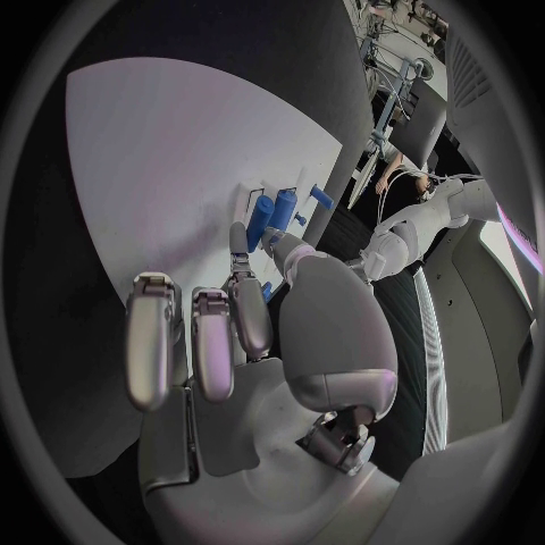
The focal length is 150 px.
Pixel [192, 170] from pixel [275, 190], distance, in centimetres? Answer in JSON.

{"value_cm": 8.1}

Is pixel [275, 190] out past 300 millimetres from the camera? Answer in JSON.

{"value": false}

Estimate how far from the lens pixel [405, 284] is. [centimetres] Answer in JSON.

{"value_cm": 181.9}

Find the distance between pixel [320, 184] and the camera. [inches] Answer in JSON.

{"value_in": 11.1}

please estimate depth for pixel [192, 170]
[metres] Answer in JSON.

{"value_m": 0.081}

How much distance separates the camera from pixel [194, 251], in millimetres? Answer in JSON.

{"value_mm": 122}

